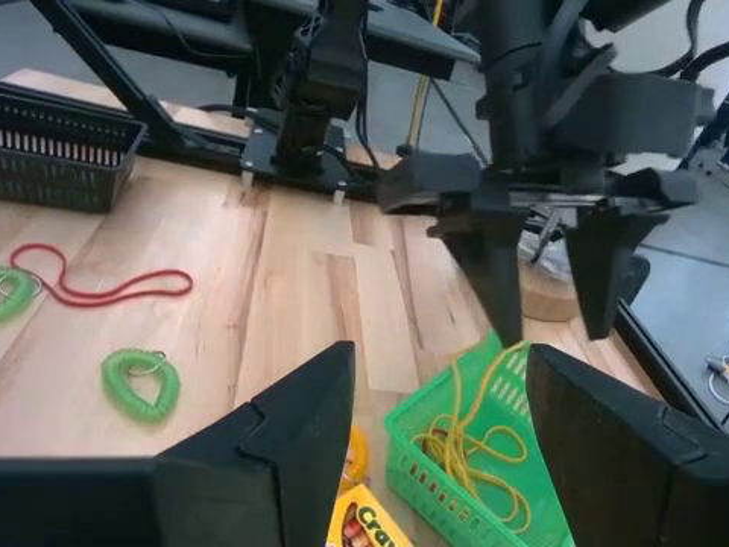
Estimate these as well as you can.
Depth to the spot at pixel (385, 256), please. [centimeters]
52.6 cm
Which is the more distant of the spot at pixel (470, 424) and the spot at pixel (204, 180)?
The spot at pixel (204, 180)
Between the spot at pixel (79, 152) and the spot at pixel (307, 444), what's closest to the camera?
The spot at pixel (307, 444)
At what distance from the camera does the spot at pixel (473, 313) appear (centimeters)?
47.9 cm
What's the camera's distance to the spot at pixel (697, 215) (centimeters)?
393.0 cm
